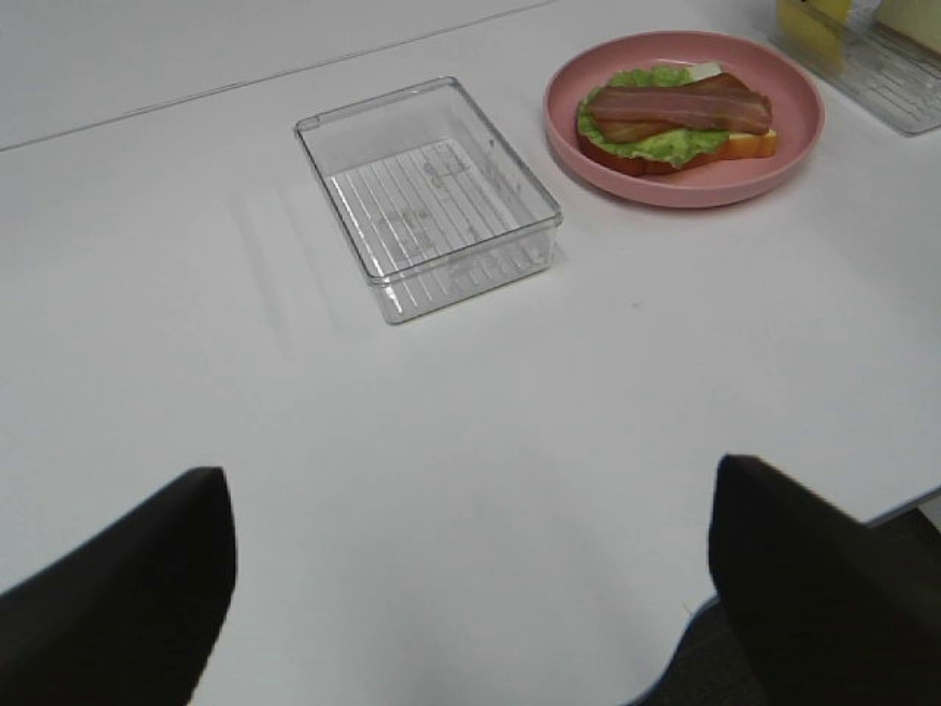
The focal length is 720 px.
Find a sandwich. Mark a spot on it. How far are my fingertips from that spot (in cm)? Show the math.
Where the fingertips would meet: at (467, 511), depth ≈ 12.1 cm
Sandwich: at (662, 118), depth ≈ 54.9 cm
Forward = object depth − fingertip depth = 54.9 − 12.1 = 42.8 cm
Right of the fingertips ≈ 14.7 cm
Down from the fingertips ≈ -18.4 cm
Total distance = √(forward² + right² + down²) = √(42.8² + 14.7² + (-18.4)²) = 48.9 cm
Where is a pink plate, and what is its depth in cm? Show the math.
Pixel: (721, 183)
Edges: (546, 119), (824, 119)
Apparent span = 824 − 546 = 278 px
True span ≈ 20.5 cm
Depth = focal length × true span ÷ apparent span = 720 × 20.5 ÷ 278 = 53.1 cm
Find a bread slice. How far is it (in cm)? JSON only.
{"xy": [743, 146], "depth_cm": 54.7}
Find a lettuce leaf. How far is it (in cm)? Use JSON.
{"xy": [678, 146], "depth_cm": 53.5}
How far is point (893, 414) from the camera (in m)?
0.41
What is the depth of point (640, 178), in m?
0.55
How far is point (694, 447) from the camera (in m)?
0.40
